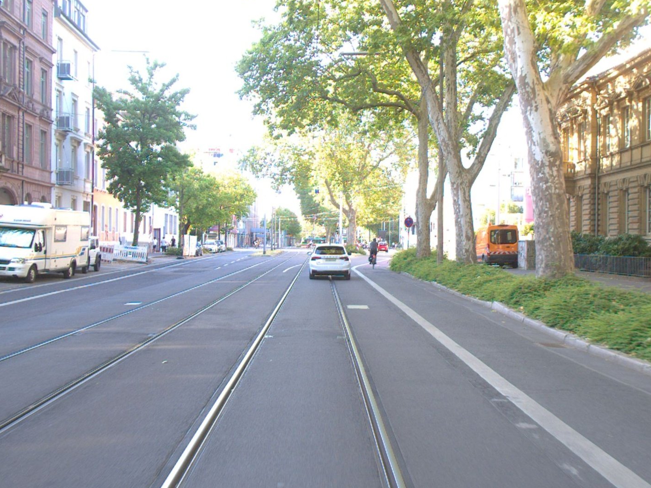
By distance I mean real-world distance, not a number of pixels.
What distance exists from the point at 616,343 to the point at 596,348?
1.55 feet

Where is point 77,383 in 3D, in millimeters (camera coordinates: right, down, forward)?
(-2623, 1412, 7930)

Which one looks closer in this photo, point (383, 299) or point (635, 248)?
point (383, 299)

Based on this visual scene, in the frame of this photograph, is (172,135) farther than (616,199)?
Yes

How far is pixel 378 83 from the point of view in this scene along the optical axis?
139 ft

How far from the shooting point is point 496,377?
28.1 ft

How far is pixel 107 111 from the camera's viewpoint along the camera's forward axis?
50.6 m

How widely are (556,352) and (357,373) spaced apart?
3.73m

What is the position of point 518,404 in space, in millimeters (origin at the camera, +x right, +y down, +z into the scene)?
(1860, 1474, 7137)

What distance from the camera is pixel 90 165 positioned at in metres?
56.6

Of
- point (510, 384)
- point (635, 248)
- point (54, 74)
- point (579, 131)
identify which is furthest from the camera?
point (54, 74)

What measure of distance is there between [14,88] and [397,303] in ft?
102

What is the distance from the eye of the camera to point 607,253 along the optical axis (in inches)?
1281

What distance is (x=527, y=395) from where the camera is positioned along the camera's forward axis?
7579mm

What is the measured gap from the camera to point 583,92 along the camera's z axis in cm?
4301

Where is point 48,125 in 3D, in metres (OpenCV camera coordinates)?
(-17.54, -7.14, 47.35)

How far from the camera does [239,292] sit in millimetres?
21552

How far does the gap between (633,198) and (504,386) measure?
32488 millimetres

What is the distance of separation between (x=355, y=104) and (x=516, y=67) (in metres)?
23.8

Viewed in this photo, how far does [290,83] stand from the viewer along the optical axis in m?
37.7

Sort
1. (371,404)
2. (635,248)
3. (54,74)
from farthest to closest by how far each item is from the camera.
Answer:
(54,74) → (635,248) → (371,404)

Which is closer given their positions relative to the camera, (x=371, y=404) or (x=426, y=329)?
(x=371, y=404)

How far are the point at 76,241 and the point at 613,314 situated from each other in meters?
25.0
